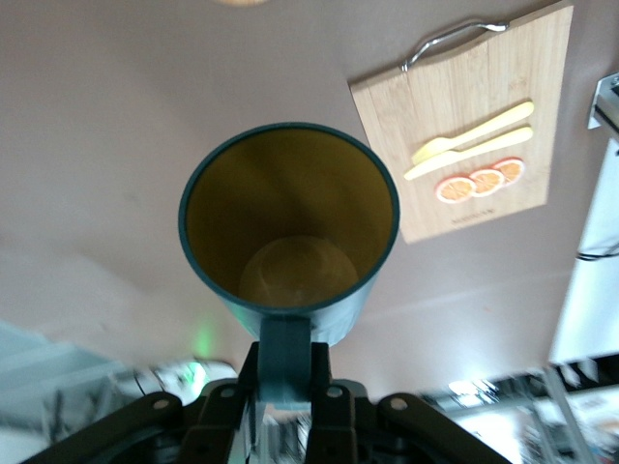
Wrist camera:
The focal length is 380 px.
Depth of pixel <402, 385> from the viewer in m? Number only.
1.413
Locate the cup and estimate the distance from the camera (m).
<290, 222>, 0.210m
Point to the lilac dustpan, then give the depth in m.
Not visible.
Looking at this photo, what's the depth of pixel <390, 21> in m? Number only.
0.394
